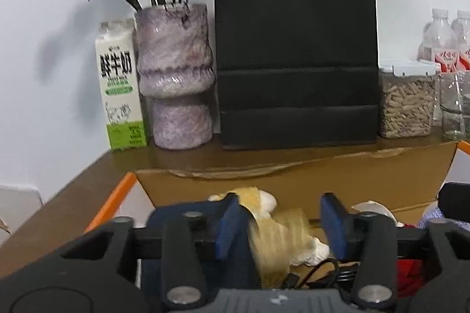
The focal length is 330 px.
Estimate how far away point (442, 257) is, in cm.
7.0
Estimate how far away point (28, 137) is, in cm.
65.7
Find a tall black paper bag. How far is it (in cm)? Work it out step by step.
Location: (295, 42)
Endpoints: (215, 48), (377, 41)
Size in pixels = √((377 − 215)² + (48 − 41)²) = 162 px
Real size ≈ 25.2 cm
Depth = focal length × real size ÷ size in pixels = 330 × 25.2 ÷ 162 = 51.3 cm
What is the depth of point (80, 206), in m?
0.35
